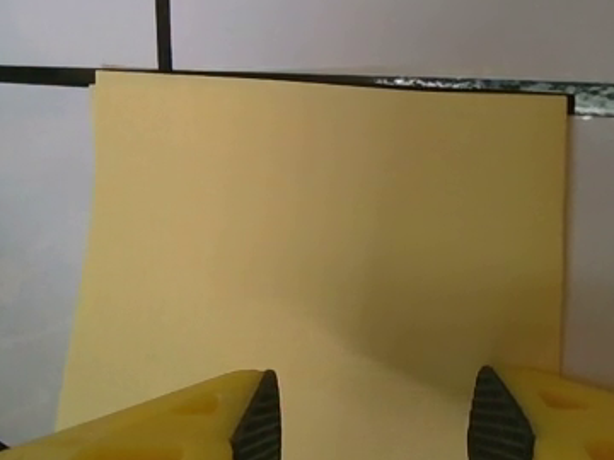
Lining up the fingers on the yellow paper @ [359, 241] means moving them 3 millimeters to the left and 15 millimeters up.
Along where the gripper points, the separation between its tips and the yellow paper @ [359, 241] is 18 millimeters.
